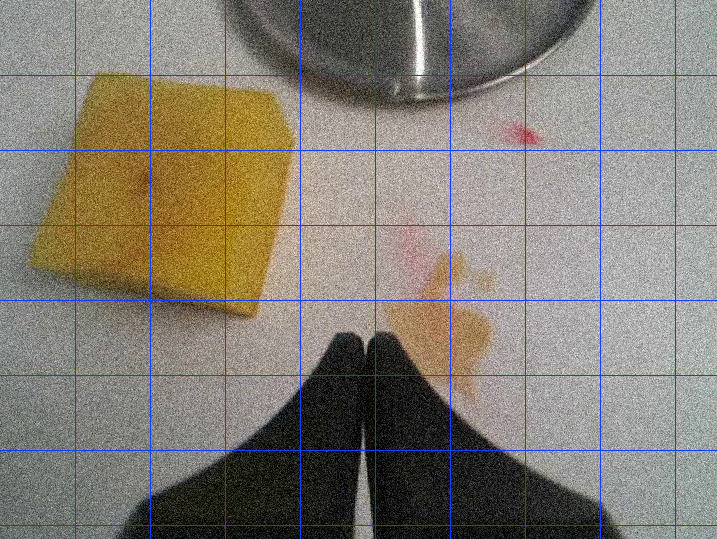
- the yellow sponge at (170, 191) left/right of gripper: left
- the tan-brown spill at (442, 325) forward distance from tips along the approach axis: 18.2 centimeters
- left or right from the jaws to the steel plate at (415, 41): right
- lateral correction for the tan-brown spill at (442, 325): right
